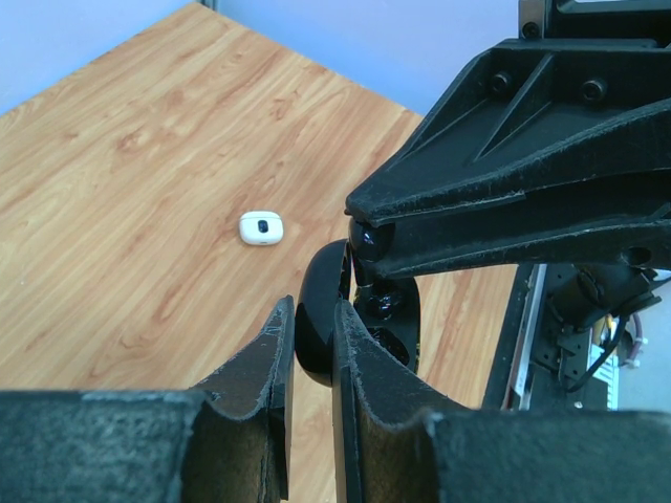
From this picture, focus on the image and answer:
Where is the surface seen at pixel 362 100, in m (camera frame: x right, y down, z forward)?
(0.046, -0.263, 0.790)

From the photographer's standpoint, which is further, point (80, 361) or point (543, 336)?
point (543, 336)

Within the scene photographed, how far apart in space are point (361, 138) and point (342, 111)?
0.066m

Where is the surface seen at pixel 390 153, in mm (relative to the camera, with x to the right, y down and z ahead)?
(87, -156, 729)

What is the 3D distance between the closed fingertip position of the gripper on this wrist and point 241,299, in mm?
385

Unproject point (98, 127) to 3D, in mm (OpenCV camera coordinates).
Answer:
(-325, -170, 606)

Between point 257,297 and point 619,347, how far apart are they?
487 mm

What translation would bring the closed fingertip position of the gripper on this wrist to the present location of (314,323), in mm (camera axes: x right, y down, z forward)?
(0, 3, -13)

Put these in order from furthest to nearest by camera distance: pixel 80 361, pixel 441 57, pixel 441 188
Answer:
pixel 441 57
pixel 80 361
pixel 441 188

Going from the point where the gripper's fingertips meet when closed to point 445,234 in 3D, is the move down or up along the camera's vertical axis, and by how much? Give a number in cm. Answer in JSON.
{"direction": "up", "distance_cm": 2.4}

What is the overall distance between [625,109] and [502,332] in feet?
1.622

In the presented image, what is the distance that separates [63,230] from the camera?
50.8 cm

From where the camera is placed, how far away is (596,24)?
5.71 inches

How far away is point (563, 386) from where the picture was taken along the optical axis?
21.99 inches

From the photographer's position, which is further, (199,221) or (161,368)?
(199,221)

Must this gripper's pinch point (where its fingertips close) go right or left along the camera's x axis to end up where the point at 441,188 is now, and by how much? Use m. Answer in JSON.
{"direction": "right", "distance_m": 0.036}

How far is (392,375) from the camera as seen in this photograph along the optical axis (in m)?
0.087

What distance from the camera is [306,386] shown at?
0.482 meters

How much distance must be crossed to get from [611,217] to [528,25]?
0.071 m

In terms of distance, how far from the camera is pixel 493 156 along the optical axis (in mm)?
133

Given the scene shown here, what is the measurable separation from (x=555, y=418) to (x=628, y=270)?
1.882ft

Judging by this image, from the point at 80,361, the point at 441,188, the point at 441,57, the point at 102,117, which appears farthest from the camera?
the point at 441,57

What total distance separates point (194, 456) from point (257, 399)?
0.037 m

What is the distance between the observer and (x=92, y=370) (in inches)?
17.07

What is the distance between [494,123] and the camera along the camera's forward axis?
150 millimetres

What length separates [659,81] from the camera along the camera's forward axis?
0.126 metres
